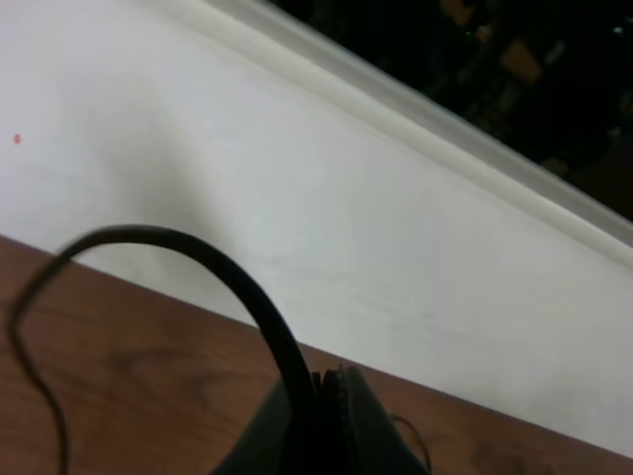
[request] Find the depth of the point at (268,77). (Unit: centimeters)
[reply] About 34.2 centimeters
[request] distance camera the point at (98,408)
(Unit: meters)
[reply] About 0.454 meters
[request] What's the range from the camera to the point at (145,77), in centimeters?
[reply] About 35.0 centimeters
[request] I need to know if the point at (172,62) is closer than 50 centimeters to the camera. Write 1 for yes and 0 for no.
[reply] 1
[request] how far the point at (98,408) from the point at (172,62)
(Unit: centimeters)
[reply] About 36.0 centimeters
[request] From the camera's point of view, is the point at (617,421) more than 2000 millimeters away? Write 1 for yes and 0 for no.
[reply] 0
